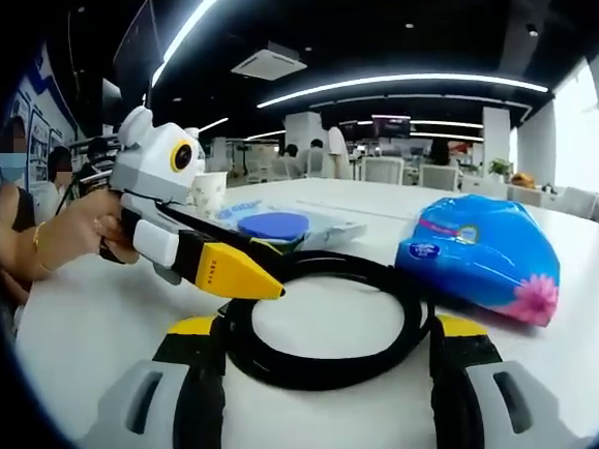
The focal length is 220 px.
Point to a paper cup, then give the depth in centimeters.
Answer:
(209, 193), 34.8 centimeters

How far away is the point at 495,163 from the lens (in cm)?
229.2

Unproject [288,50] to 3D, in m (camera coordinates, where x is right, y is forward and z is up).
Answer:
(-0.269, 2.722, 2.797)

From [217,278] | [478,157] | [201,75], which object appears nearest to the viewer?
[217,278]

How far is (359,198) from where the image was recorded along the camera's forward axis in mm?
561

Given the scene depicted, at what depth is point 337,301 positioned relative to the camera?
15.5 cm

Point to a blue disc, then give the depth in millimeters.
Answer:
(276, 229), 271 millimeters

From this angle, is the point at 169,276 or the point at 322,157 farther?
the point at 322,157

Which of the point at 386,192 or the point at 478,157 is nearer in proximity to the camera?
the point at 386,192

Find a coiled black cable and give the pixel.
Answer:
(329, 327)

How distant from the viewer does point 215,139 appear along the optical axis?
5088 millimetres

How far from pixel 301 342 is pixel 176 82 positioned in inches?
202.22

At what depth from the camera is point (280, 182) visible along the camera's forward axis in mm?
986

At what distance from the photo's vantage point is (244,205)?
374 mm

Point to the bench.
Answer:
(96, 311)

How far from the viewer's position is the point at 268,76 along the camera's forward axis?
346.2 cm

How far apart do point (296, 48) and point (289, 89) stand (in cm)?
170.3

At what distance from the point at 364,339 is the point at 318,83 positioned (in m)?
5.14

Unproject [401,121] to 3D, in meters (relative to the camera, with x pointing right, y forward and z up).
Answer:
(1.590, 2.941, 1.647)

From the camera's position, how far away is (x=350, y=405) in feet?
0.24

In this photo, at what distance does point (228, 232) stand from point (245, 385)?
0.451 ft

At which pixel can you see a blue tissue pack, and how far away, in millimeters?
[479,259], 114 millimeters
